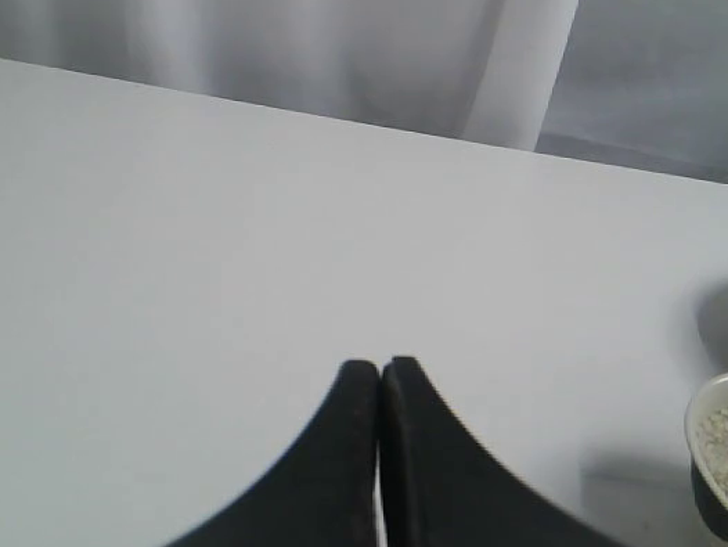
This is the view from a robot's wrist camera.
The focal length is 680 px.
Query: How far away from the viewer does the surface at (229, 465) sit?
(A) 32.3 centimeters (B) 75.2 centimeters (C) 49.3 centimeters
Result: A
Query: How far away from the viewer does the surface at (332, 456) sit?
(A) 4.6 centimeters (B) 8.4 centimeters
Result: B
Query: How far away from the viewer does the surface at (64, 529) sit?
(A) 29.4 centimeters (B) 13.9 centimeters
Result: A
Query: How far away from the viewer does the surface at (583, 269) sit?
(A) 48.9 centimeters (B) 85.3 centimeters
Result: A
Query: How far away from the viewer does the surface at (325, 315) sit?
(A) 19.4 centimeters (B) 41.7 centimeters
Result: B
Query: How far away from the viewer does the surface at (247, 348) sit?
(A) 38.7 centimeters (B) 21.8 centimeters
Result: A
